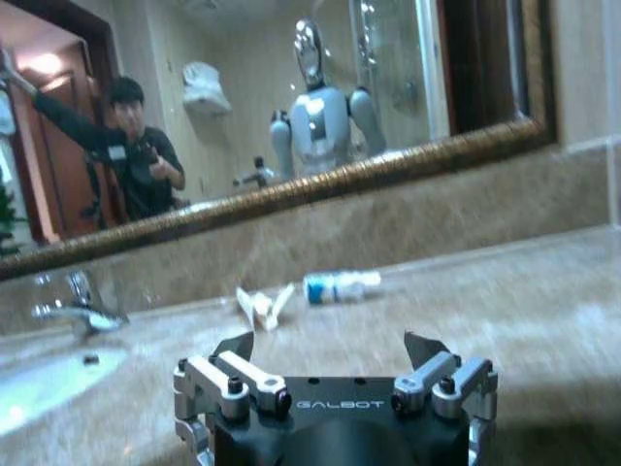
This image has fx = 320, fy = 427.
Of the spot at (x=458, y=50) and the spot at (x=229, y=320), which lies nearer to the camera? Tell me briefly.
Going with the spot at (x=229, y=320).
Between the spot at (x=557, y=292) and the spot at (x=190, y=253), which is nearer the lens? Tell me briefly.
The nearer one is the spot at (x=557, y=292).
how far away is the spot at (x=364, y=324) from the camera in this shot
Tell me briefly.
The camera is 46.4 cm from the spot at (x=364, y=324).
